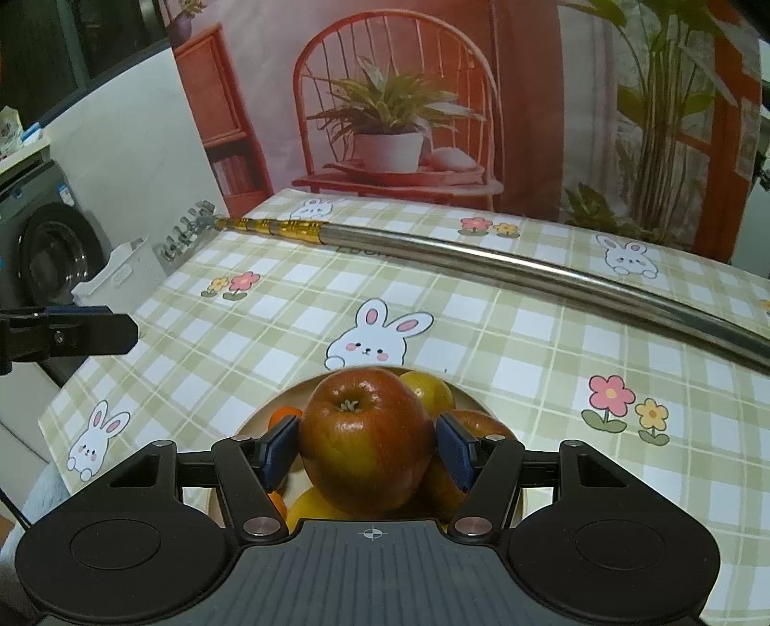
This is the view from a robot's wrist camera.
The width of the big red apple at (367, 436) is 0.049 metres.
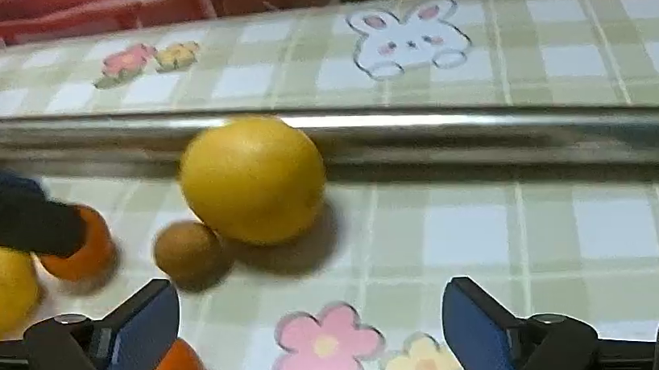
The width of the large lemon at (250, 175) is 0.061 metres.
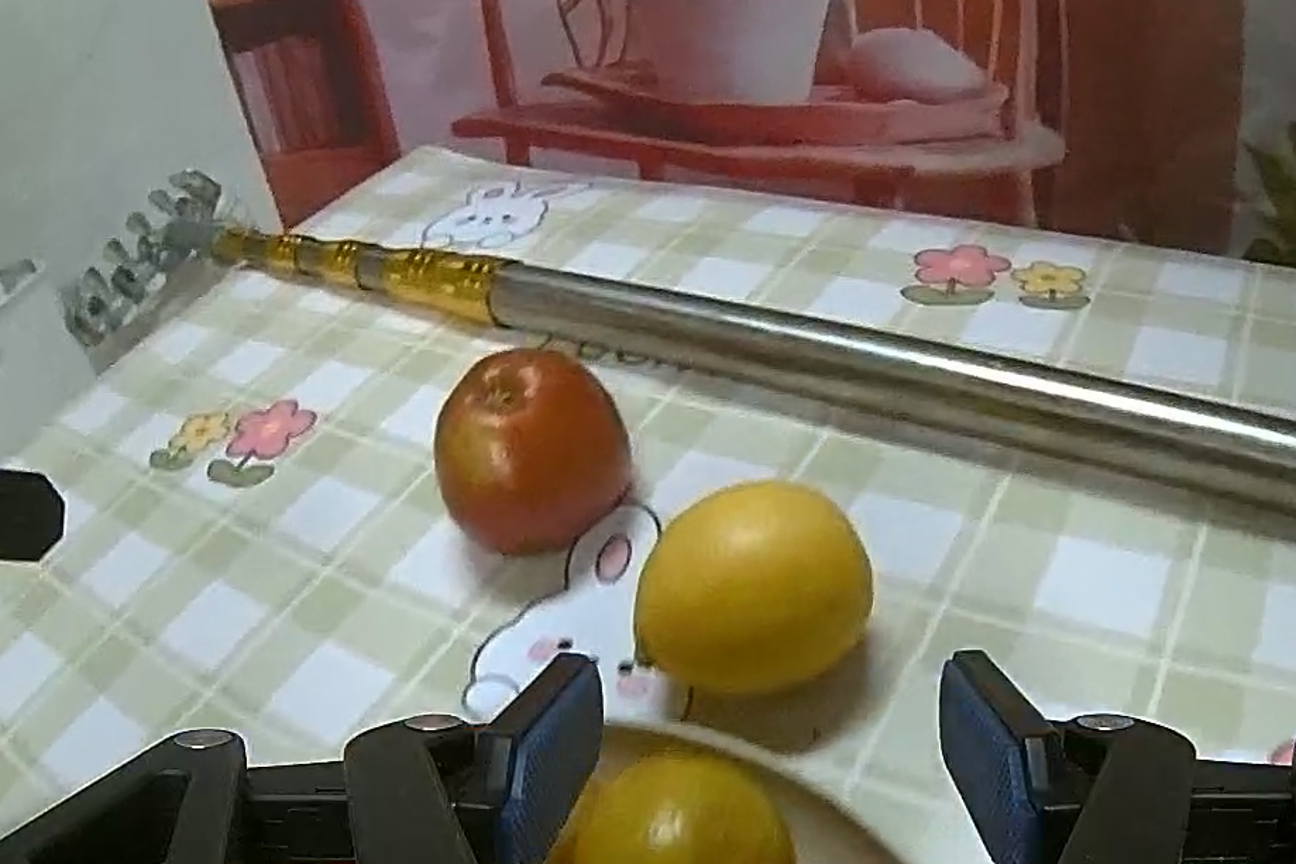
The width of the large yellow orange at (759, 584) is 0.059 metres.
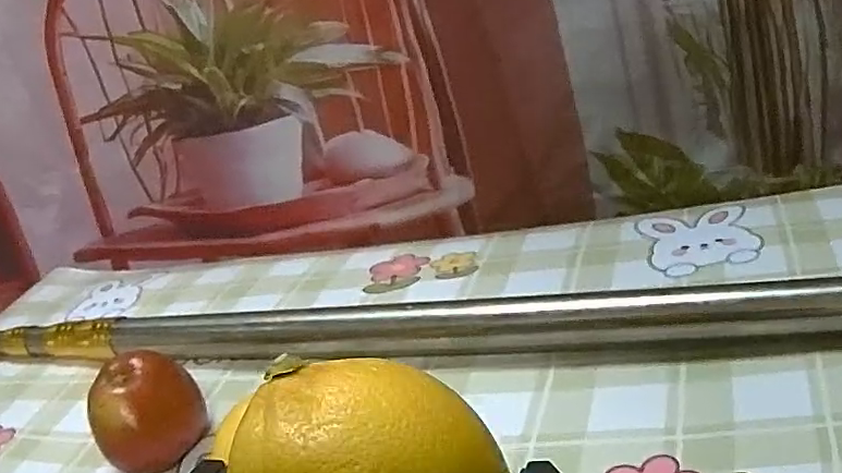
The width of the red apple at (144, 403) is 0.061 metres.
